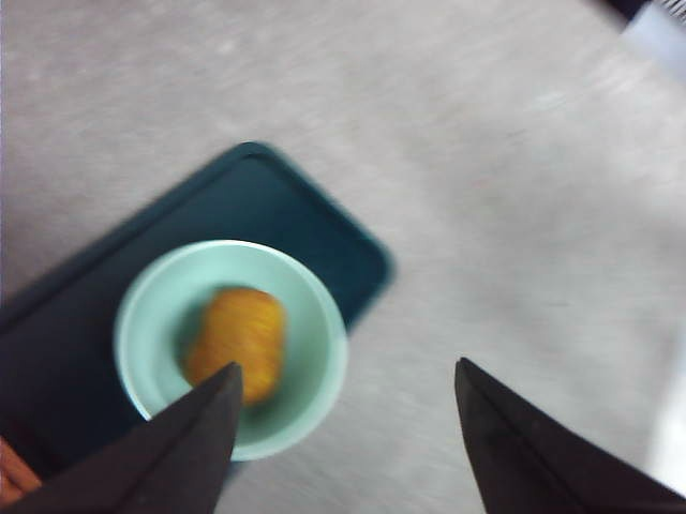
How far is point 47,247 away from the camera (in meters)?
0.318

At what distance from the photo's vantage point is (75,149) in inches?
13.96

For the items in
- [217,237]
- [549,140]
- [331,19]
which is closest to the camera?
[217,237]

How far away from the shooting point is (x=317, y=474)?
315 millimetres

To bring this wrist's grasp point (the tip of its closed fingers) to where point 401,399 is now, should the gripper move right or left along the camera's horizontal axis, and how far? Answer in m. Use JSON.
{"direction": "right", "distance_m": 0.036}

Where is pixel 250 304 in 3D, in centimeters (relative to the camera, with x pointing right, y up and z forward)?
(-6.3, -3.0, 30.6)

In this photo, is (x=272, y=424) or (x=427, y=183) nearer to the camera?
(x=272, y=424)

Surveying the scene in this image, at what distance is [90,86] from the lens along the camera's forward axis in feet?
1.252

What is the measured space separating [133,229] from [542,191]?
39.4 centimetres

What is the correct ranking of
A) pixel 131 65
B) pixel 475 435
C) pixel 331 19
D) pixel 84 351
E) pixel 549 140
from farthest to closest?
1. pixel 549 140
2. pixel 331 19
3. pixel 131 65
4. pixel 84 351
5. pixel 475 435

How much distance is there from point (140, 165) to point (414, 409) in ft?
0.893

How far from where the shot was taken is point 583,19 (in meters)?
0.708

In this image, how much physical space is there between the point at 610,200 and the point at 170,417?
22.01 inches

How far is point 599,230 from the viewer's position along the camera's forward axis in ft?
1.684

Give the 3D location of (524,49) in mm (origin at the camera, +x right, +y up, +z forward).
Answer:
(219, 263, 617)

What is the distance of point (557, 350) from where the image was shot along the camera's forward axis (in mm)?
425

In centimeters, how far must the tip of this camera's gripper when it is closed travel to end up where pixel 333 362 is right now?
17.4

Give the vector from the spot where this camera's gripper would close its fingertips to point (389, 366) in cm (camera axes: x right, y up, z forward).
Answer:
(2.8, -5.2, 24.1)

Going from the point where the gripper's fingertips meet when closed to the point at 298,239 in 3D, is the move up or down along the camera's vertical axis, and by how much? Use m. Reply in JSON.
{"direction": "up", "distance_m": 0.044}

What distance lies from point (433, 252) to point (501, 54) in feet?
1.034

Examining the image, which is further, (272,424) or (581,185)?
(581,185)

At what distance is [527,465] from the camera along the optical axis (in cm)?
8.2

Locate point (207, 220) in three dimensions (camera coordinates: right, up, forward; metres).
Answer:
(-0.107, 0.028, 0.364)

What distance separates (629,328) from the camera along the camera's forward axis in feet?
1.530

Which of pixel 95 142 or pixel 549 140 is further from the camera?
pixel 549 140

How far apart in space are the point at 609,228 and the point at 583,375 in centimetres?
18.0
